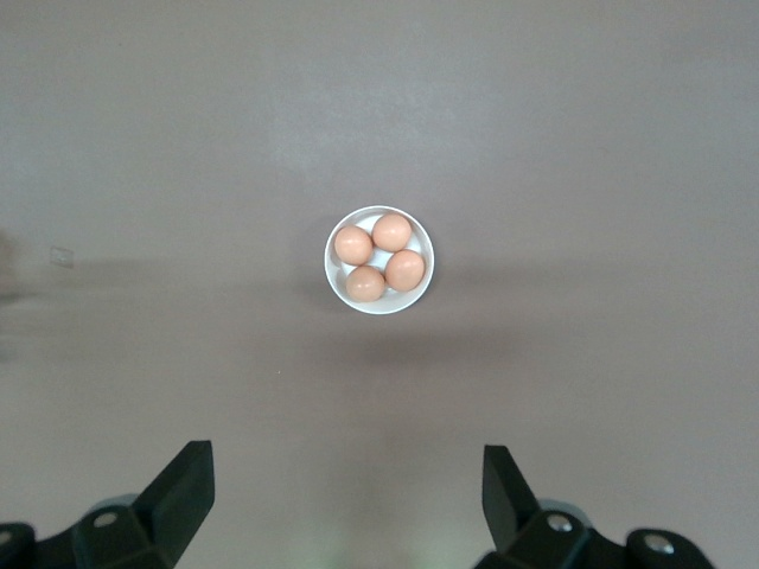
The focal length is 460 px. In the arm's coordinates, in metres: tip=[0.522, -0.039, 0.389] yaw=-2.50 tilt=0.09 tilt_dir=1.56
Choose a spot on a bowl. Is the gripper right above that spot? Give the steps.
Bowl: pixel (394, 301)
Where the gripper would land: (387, 280)
Gap right in the image ≈ 0.008 m
Gap up in the image ≈ -0.025 m
Image right, in the arm's axes = (cos(yaw), sin(yaw)) = (cos(-2.50), sin(-2.50)) = (-0.801, -0.598)
Image up, in the arm's axes = (-sin(yaw), cos(yaw)) = (0.598, -0.801)
Move = gap right · image right + gap up · image up = 0.008 · (-0.801, -0.598) + (-0.025) · (0.598, -0.801) = (-0.021, 0.015) m
New position = tip + move = (0.522, -0.039) + (-0.021, 0.015) = (0.501, -0.024) m
Distance to move = √((-0.021)² + 0.015²) = 0.026 m
Lined up (within 0.02 m)? 0.026 ≥ 0.02, so no
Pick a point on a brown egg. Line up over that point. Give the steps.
Brown egg: pixel (404, 272)
Where the gripper would land: (387, 280)
Gap right in the image ≈ 0.020 m
Gap up in the image ≈ 0.012 m
Image right, in the arm's axes = (cos(yaw), sin(yaw)) = (cos(-2.50), sin(-2.50)) = (-0.801, -0.598)
Image up, in the arm's axes = (-sin(yaw), cos(yaw)) = (0.598, -0.801)
Move = gap right · image right + gap up · image up = 0.020 · (-0.801, -0.598) + 0.012 · (0.598, -0.801) = (-0.009, -0.022) m
New position = tip + move = (0.522, -0.039) + (-0.009, -0.022) = (0.513, -0.061) m
Distance to move = √((-0.009)² + (-0.022)²) = 0.024 m
Lined up to begin with (within 0.02 m)? 0.024 ≥ 0.02, so no
